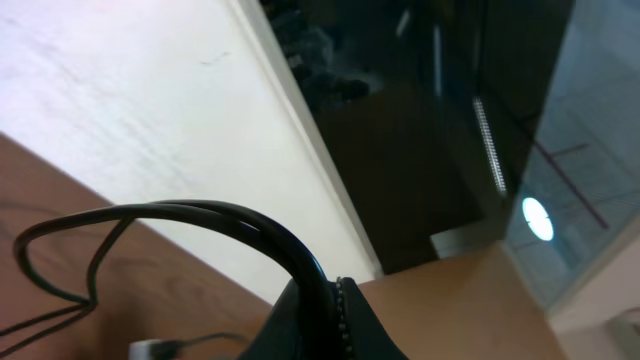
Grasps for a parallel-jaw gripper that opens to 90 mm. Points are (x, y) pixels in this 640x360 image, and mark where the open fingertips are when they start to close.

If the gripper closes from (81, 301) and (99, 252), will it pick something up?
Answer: Yes

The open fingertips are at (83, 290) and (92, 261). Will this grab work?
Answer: No

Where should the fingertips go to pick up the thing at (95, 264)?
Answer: [[73, 271], [100, 278]]

